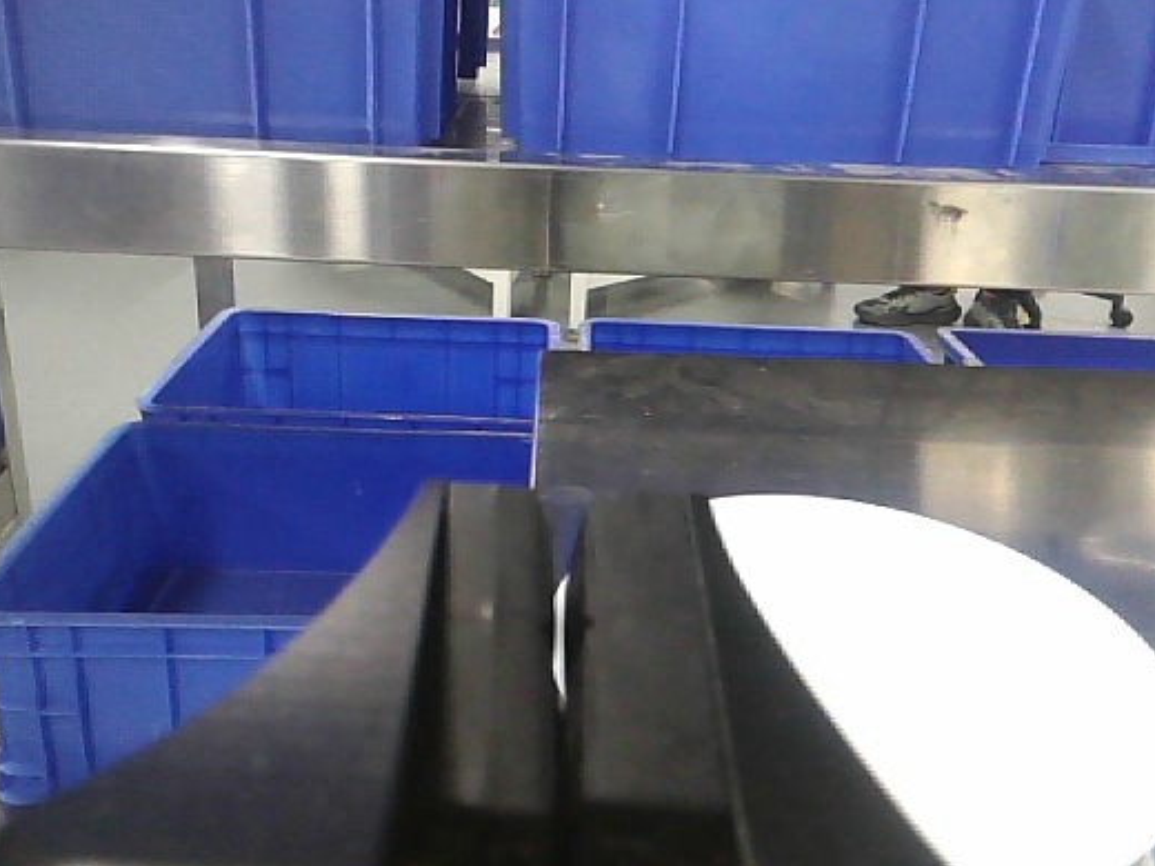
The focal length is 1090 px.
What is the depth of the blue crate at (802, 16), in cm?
62.3
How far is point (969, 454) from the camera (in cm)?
51.9
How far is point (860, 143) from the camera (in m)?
0.649
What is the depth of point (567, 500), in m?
0.466
